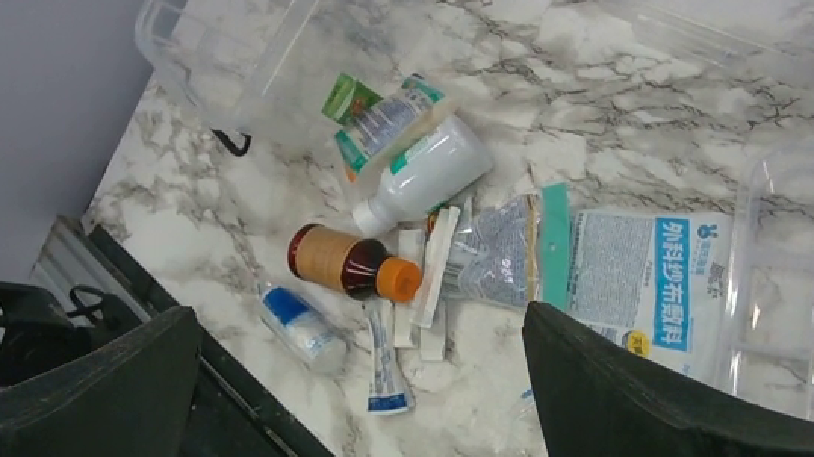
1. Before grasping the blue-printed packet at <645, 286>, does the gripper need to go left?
no
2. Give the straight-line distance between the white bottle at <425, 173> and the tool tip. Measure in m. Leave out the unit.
0.252
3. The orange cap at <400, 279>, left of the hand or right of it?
right
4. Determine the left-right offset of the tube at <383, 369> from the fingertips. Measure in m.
0.007 right
